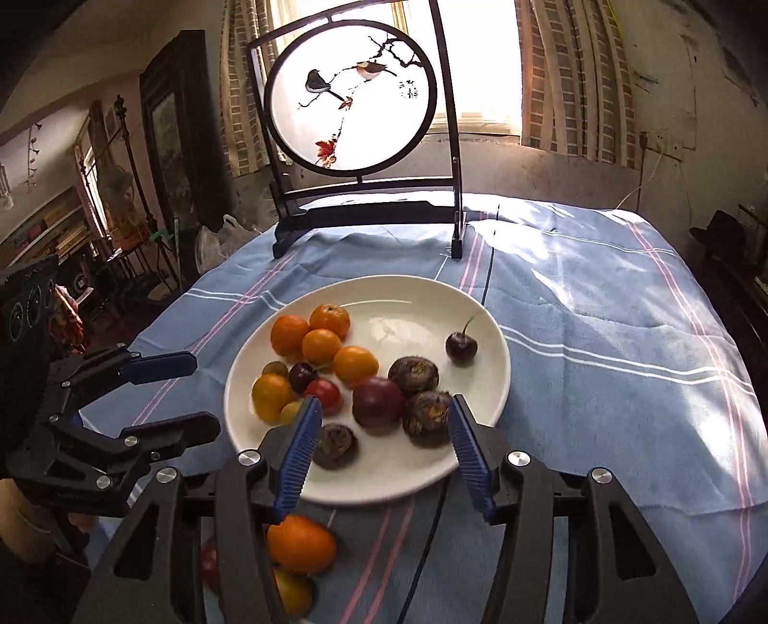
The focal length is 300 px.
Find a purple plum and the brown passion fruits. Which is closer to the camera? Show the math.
Purple plum: pixel (378, 401), depth ≈ 20.9 cm
Brown passion fruits: pixel (414, 375), depth ≈ 23.7 cm
Compare the depths: 20.9 < 23.7
Answer: purple plum
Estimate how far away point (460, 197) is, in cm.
43.9
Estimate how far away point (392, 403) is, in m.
0.209
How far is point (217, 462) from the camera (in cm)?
21.8
